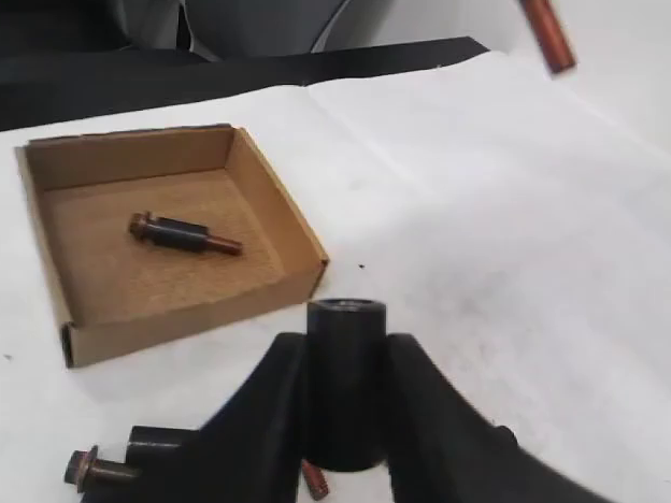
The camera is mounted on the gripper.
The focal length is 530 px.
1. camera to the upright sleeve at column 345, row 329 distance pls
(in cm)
11.0
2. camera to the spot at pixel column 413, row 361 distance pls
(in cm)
10.1
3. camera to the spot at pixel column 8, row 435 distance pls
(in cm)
26.1
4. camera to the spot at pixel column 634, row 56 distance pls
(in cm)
67.2
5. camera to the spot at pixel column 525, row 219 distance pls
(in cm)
49.8
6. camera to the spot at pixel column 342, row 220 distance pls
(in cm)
43.4
